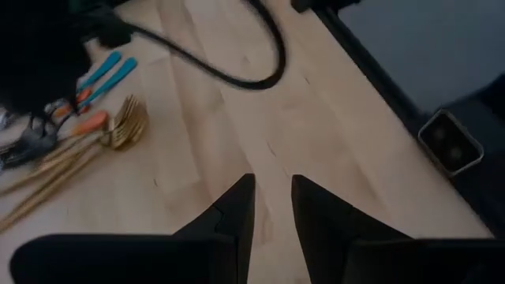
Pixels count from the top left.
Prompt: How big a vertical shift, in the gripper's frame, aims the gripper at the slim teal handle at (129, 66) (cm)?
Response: 3.7 centimeters up

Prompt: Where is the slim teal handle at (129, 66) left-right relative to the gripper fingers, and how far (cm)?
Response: 18.2 centimeters left

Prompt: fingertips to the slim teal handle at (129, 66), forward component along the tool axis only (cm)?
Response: 26.5 centimeters

